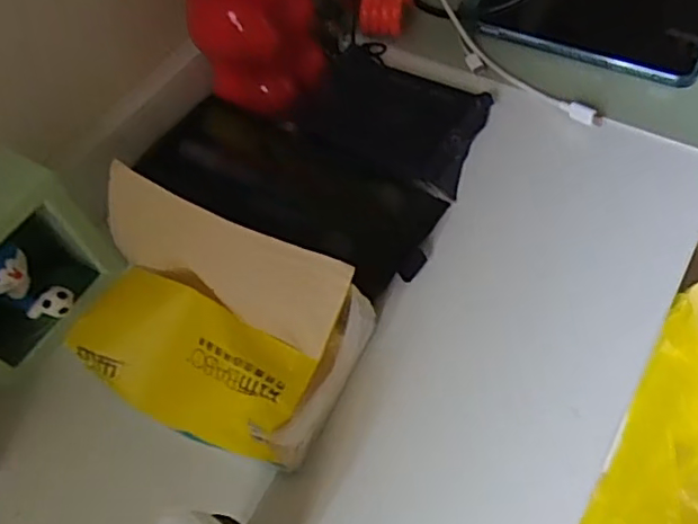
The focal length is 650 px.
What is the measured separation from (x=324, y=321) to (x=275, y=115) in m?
0.209

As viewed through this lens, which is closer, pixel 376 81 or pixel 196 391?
pixel 196 391

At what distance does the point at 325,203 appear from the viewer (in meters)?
0.422

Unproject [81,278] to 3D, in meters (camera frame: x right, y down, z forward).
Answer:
(-0.162, 0.010, 0.413)

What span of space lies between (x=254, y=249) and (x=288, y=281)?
0.071 feet

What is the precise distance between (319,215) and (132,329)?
0.133 m

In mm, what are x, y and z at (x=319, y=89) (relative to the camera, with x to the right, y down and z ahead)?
(-21, -125, 475)

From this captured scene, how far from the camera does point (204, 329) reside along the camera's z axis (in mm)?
333

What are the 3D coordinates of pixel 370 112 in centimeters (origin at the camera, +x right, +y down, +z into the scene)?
(1.6, -10.5, 45.6)

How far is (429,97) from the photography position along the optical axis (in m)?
0.460

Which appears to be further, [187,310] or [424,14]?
[424,14]

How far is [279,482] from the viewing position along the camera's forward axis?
343 millimetres

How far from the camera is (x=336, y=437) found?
0.361 metres

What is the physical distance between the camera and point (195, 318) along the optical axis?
1.104 ft

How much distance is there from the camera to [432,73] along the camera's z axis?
49.4 cm

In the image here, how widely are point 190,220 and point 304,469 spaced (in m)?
0.143

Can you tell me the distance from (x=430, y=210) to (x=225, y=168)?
14.3 cm

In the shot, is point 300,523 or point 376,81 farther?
point 376,81

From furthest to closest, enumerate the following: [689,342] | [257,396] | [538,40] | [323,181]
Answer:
1. [538,40]
2. [323,181]
3. [689,342]
4. [257,396]

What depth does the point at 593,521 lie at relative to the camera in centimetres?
33.5

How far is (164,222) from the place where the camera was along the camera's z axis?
321mm

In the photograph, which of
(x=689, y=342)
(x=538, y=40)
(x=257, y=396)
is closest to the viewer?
(x=257, y=396)

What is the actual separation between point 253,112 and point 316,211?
4.19 inches
